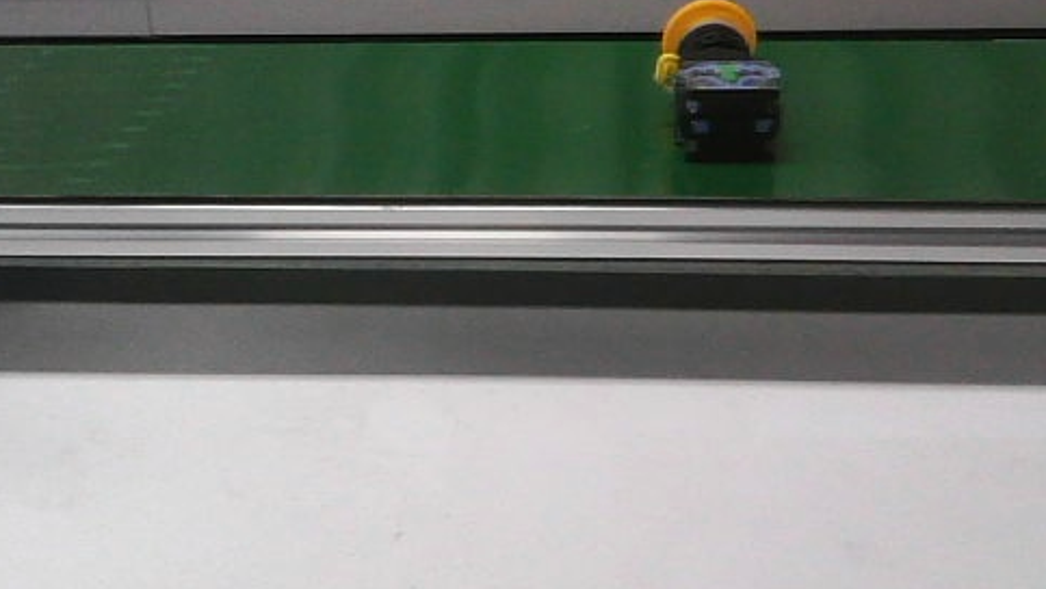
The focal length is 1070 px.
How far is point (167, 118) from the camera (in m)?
0.42
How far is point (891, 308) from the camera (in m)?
0.41
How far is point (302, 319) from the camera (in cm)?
41.3
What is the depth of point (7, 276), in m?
0.44
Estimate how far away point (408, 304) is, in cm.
42.0
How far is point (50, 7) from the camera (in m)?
0.70
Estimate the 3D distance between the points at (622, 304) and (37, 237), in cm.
21.4
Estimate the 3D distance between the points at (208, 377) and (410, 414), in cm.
7.8
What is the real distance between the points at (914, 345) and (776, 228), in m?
0.08
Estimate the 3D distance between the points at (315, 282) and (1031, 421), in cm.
27.2
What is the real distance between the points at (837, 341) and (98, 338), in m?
0.28
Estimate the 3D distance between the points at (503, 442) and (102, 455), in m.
0.13
